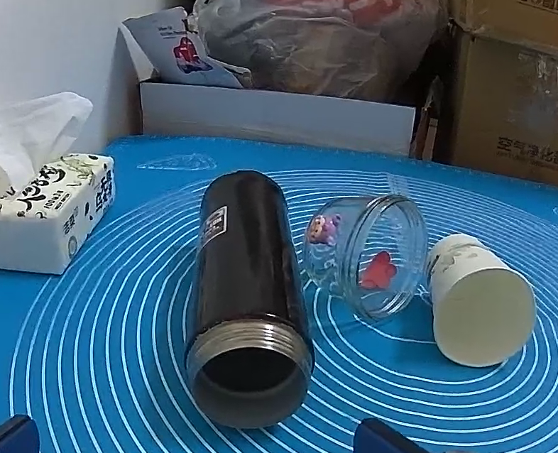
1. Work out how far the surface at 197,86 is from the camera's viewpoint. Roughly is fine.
683 millimeters.
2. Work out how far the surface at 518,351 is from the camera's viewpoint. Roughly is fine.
336 millimeters.
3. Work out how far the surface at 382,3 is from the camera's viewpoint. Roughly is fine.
682 millimeters.
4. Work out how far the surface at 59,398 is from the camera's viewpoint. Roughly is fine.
264 millimeters.
